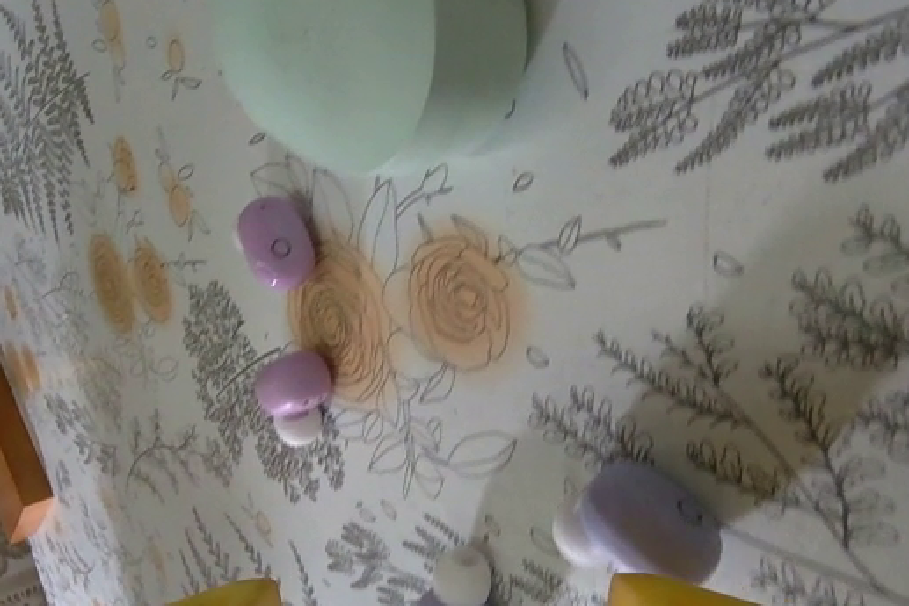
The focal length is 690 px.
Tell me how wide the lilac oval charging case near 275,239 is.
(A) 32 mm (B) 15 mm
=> B
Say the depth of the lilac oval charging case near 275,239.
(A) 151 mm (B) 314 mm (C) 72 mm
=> A
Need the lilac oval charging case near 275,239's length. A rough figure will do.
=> 21 mm
